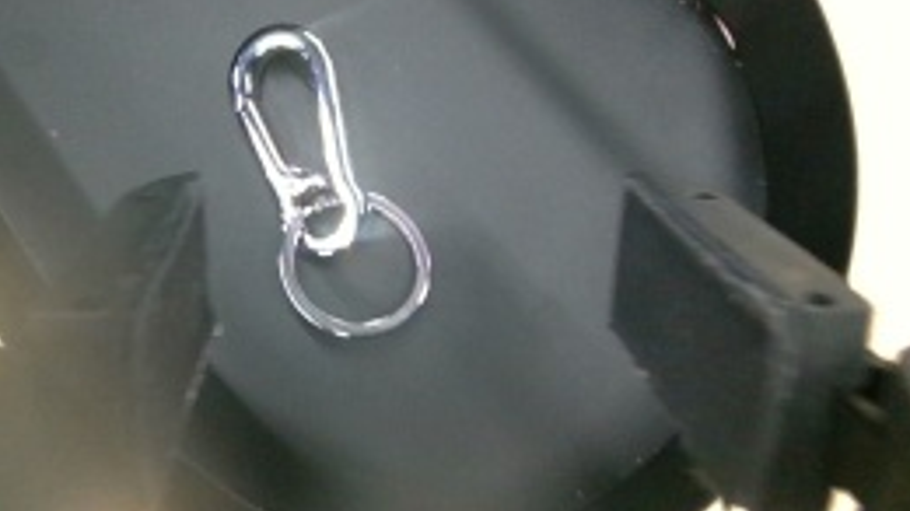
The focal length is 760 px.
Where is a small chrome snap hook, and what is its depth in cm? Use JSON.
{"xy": [313, 190], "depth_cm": 16.0}
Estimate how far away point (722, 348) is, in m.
0.08
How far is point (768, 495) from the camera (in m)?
0.07
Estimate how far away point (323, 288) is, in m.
0.16
